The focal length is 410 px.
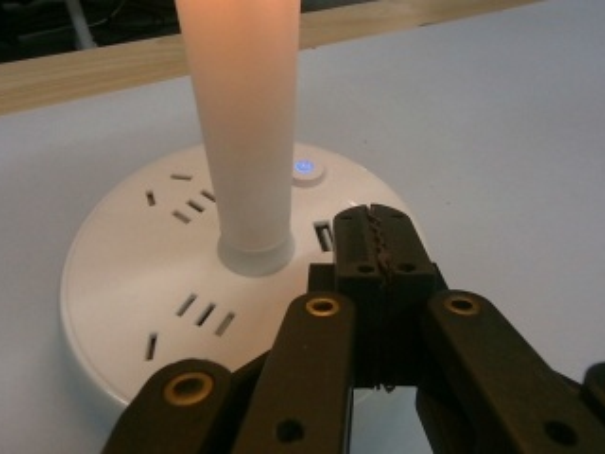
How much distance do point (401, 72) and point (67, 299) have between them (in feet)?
0.78

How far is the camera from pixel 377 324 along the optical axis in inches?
3.00

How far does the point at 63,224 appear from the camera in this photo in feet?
0.57

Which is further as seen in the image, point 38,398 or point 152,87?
point 152,87

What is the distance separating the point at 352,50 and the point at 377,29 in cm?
7.3

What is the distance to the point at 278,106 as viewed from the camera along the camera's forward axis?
0.09 metres

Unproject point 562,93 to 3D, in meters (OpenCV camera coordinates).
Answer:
(0.177, -0.091, 0.266)

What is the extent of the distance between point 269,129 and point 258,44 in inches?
0.77

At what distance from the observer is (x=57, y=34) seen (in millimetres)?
1625

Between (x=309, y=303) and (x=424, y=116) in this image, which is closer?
(x=309, y=303)

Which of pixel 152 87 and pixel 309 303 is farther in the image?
pixel 152 87

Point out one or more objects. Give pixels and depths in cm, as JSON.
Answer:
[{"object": "small blue-lit button", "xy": [307, 169], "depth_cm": 15.7}]

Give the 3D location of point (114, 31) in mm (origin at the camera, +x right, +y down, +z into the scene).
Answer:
(-761, -795, 1708)

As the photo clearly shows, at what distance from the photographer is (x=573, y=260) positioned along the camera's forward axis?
0.570 feet

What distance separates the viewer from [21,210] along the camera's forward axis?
7.06 inches

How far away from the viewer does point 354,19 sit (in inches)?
14.05

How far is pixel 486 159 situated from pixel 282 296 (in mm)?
152

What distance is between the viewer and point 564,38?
0.32 m
